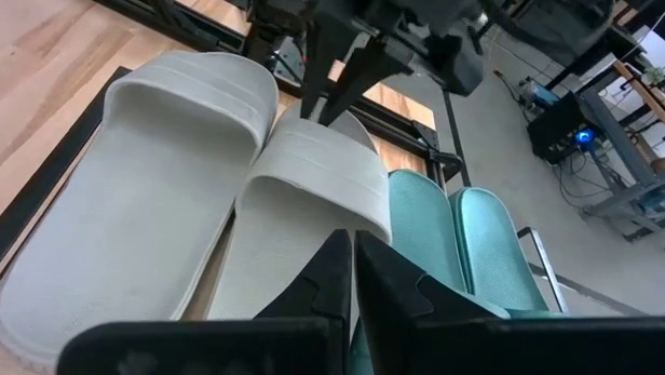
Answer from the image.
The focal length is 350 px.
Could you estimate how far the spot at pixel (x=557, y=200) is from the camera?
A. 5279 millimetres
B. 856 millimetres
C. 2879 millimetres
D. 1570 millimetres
C. 2879 millimetres
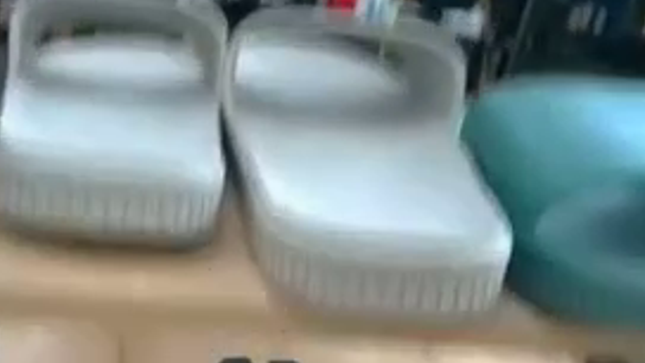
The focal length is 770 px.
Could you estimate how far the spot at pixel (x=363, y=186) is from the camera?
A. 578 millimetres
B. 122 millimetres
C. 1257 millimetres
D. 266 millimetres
D. 266 millimetres
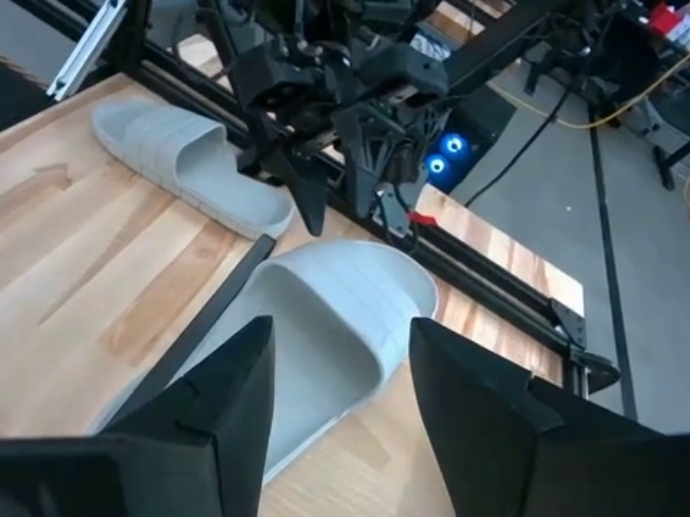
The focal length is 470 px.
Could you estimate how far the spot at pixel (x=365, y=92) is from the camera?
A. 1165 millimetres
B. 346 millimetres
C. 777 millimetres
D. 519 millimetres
B. 346 millimetres
